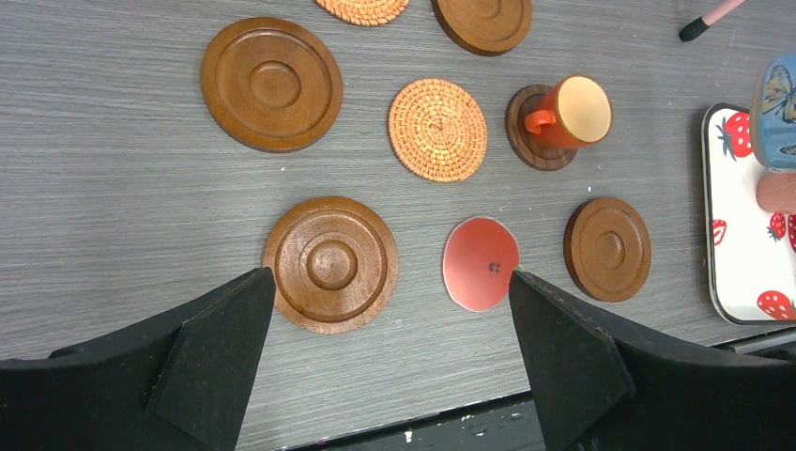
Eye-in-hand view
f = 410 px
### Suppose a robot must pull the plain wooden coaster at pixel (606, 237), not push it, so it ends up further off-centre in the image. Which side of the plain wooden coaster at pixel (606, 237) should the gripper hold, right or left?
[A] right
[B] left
[A] right

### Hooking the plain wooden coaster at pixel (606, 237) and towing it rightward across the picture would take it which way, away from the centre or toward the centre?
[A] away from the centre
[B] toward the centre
[A] away from the centre

